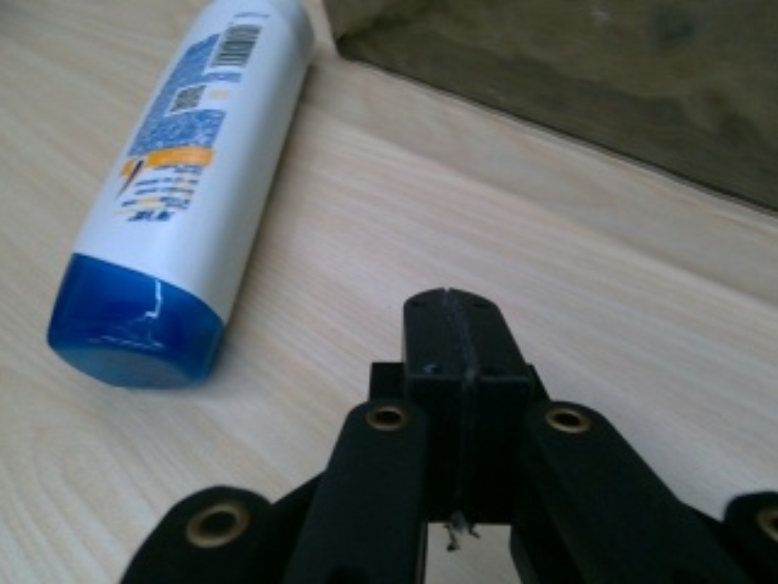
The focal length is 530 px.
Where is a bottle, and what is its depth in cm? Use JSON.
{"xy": [166, 237], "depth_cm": 15.4}
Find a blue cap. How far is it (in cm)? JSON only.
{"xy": [134, 332], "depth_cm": 14.2}
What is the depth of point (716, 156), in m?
0.161
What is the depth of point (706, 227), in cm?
16.5
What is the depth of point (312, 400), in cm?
15.7
